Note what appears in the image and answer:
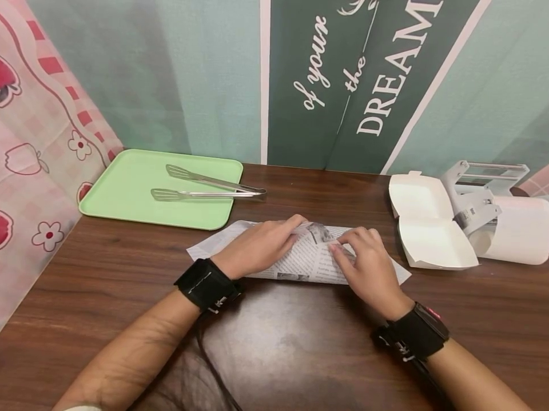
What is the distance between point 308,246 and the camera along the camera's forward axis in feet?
1.456

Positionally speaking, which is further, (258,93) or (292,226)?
(258,93)

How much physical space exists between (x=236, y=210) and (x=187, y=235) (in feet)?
0.376

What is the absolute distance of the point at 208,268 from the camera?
0.357 meters

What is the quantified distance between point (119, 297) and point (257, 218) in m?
0.287

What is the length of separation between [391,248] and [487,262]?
190 mm

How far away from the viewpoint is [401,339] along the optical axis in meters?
0.351

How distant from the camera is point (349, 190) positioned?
2.084ft

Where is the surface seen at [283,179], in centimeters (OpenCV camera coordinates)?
(2.1, -7.1, 64.1)

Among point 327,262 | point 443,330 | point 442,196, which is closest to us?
point 443,330

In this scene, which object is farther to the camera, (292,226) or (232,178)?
(232,178)

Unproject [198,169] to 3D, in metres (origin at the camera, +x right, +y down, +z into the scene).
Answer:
(-0.175, -0.091, 0.604)

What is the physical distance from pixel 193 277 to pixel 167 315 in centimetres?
6.0

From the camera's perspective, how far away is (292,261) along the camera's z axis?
439 millimetres

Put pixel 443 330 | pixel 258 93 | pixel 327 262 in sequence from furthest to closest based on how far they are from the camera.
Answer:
pixel 258 93
pixel 327 262
pixel 443 330

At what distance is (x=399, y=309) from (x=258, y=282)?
0.750 ft

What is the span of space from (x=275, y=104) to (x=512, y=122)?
0.464 m

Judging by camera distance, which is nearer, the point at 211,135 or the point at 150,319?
the point at 150,319

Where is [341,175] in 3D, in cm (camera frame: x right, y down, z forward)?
(17.0, -8.6, 67.4)

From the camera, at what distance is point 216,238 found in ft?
1.709

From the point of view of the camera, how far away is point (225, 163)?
0.629m

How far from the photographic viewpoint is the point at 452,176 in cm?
57.0

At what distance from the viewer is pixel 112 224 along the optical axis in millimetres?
536
